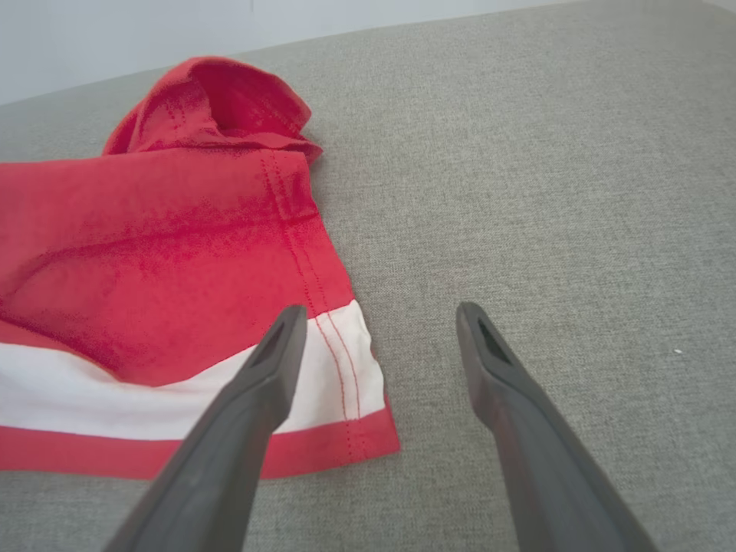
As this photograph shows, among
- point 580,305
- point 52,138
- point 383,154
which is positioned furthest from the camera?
point 52,138

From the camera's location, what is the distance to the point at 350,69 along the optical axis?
29.1cm

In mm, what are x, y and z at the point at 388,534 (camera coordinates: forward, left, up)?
(117, -7, -87)

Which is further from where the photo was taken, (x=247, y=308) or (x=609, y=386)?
(x=247, y=308)

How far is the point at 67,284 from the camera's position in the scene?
16.3 cm

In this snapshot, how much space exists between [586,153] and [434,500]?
18.6 centimetres

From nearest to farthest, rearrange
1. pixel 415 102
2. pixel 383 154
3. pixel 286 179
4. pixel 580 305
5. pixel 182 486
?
pixel 182 486 < pixel 580 305 < pixel 286 179 < pixel 383 154 < pixel 415 102

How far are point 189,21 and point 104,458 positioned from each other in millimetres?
564

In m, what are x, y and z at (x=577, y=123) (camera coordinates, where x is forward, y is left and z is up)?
(0.209, -0.120, 0.087)

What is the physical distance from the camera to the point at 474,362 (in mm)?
88

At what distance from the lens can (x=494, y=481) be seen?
116 mm

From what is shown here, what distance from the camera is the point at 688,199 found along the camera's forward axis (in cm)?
16.7

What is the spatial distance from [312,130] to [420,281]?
134mm

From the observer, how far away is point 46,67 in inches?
21.99

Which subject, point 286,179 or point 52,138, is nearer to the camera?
point 286,179

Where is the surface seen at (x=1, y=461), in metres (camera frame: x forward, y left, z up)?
(0.141, 0.142, -0.071)

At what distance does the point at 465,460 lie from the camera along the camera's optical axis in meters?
0.125

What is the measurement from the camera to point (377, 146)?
22.2 cm

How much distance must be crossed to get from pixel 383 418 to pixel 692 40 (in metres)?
0.353

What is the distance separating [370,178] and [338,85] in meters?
0.110

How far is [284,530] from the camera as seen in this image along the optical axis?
124 millimetres

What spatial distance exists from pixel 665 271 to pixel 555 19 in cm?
26.4

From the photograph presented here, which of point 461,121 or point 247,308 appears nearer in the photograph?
point 247,308
